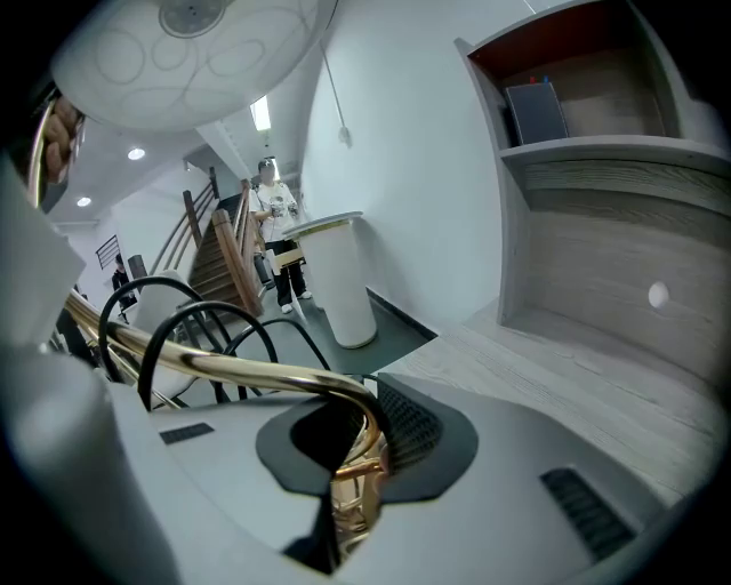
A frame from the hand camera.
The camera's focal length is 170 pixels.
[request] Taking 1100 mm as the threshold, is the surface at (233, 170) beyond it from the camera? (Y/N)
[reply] Y
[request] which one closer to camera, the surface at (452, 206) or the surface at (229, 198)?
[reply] the surface at (452, 206)
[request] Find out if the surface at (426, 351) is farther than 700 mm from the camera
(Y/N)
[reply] N
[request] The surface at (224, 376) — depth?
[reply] 62 mm
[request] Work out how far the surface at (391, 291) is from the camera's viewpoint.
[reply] 1181 mm
